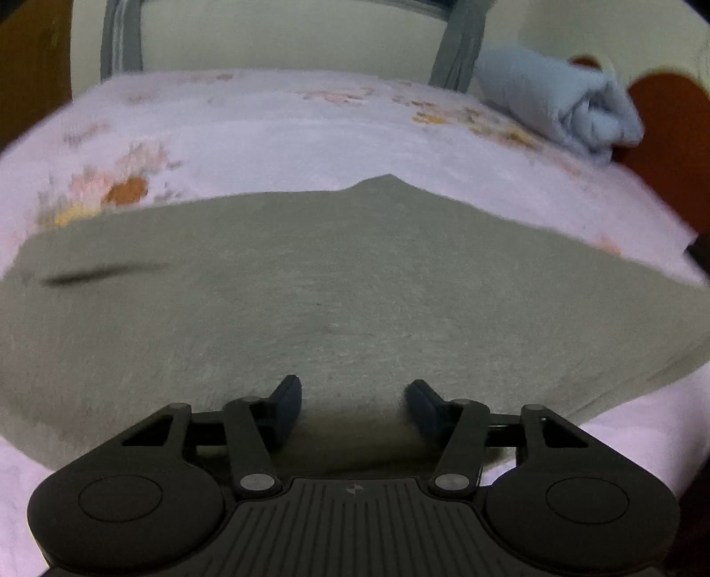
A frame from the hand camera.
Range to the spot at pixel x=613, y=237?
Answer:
0.414 meters
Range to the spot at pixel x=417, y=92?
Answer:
0.847 meters
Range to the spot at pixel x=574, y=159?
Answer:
0.758 meters
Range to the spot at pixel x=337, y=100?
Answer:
0.578 meters
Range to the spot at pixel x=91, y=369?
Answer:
0.133 meters
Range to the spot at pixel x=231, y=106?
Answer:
0.495 meters
